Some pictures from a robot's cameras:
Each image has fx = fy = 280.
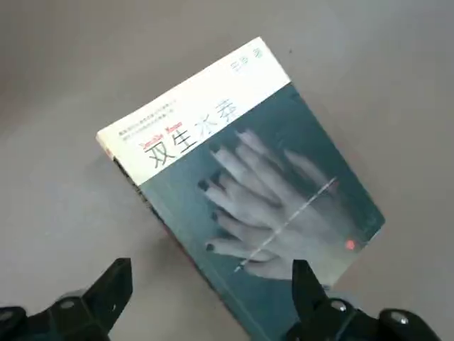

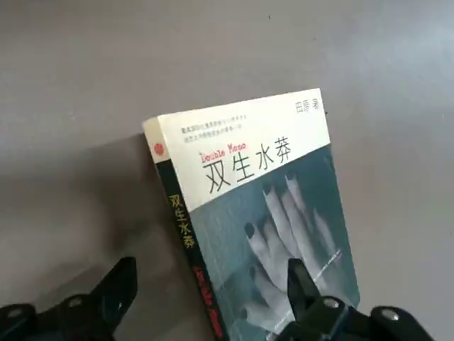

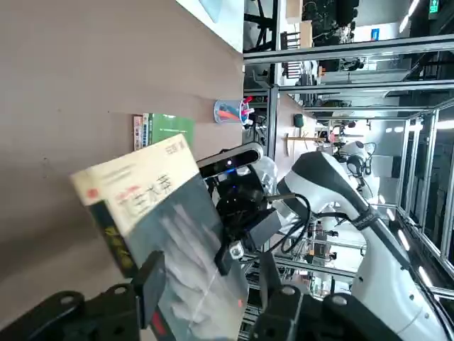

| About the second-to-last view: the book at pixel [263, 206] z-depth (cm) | 18.1 |
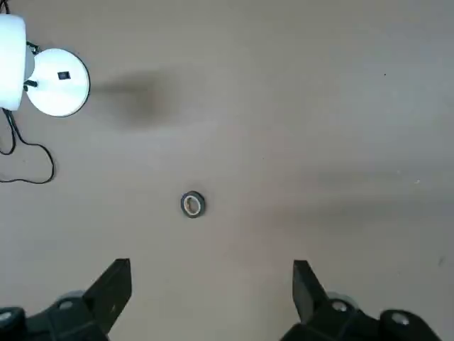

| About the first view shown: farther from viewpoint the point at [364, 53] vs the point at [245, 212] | point at [364, 53] |
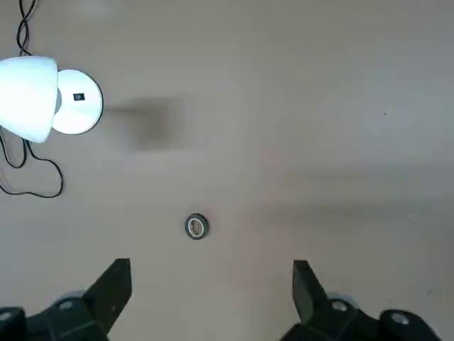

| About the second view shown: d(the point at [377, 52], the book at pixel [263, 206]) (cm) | 27.1 |
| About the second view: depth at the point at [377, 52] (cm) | 32.7 |
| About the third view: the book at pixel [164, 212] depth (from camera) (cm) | 26.5 |
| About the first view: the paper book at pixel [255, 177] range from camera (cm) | 23.2 |
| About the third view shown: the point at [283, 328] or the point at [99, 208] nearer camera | point at [283, 328] |
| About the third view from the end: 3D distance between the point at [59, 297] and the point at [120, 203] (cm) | 12.6 |
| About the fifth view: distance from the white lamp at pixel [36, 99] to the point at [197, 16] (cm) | 38.2 |
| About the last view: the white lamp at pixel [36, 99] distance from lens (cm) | 32.4 |
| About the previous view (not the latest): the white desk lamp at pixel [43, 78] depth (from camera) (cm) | 56.3 |
